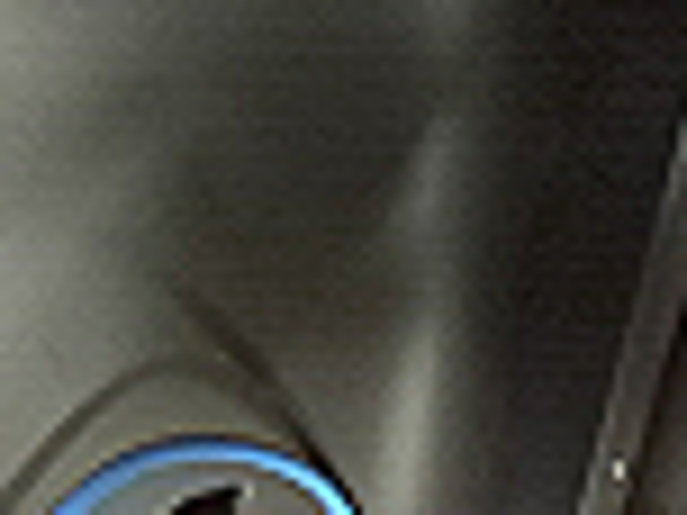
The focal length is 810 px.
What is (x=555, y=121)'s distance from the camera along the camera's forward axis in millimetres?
152

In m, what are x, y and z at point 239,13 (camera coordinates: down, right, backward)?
(-0.045, -0.019, -0.149)

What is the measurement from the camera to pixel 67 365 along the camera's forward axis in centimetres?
15.7

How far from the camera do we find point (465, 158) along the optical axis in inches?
6.40

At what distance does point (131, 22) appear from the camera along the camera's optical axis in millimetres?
144

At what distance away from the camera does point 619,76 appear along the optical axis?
0.142 m

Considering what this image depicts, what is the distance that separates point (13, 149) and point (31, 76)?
0.013 m

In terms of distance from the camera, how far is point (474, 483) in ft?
0.585

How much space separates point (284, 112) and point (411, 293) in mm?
47

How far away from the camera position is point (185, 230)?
0.515 ft

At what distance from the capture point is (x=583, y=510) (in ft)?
0.538

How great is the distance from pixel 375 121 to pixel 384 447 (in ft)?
0.234

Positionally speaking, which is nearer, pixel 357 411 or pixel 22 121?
pixel 22 121

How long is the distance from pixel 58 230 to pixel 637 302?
107 mm

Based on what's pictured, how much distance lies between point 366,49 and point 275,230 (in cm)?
4.0

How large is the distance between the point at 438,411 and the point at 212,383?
49 mm

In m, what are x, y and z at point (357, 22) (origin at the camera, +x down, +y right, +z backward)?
(-0.046, 0.003, -0.155)

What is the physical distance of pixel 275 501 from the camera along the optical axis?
7.01 inches

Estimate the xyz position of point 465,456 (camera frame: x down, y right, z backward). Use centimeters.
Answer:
(4.3, 2.7, -17.8)
